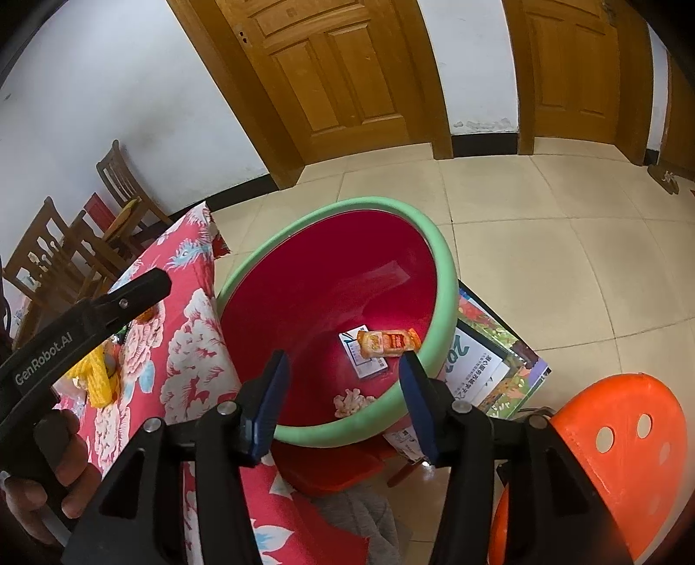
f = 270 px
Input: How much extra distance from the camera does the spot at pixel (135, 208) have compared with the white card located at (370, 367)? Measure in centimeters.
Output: 96.5 centimetres
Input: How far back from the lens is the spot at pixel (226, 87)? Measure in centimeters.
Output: 92.3 centimetres
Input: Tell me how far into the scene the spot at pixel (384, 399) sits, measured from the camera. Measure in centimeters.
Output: 15.5 centimetres
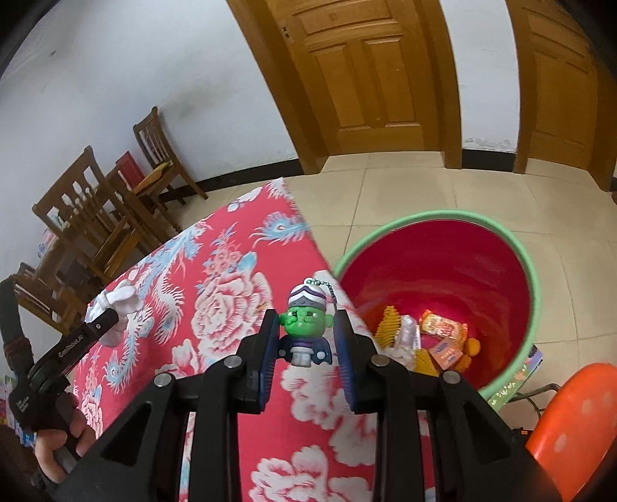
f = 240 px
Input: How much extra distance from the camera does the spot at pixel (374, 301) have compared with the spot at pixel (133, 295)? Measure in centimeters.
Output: 15.5 centimetres
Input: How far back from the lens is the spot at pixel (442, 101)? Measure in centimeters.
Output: 87.6 centimetres
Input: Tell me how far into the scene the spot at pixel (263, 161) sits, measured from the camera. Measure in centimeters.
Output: 153.5 centimetres
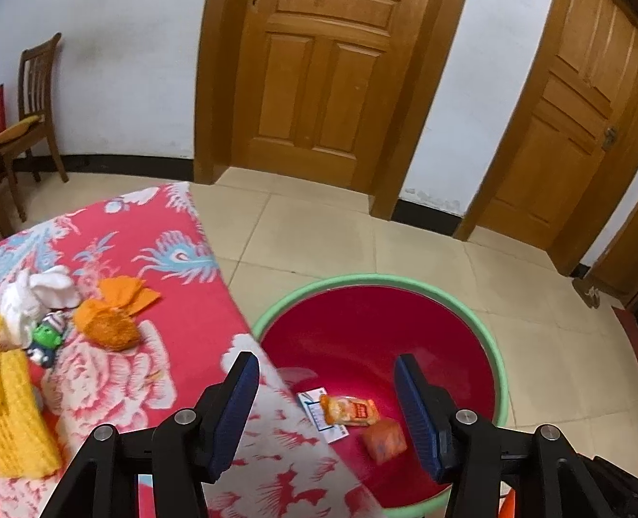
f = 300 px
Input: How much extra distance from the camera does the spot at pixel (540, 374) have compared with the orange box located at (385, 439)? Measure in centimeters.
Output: 52.0 centimetres
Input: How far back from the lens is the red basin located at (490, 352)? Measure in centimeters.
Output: 24.6 centimetres
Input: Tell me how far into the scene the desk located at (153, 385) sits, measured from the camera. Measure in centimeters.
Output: 16.1 centimetres
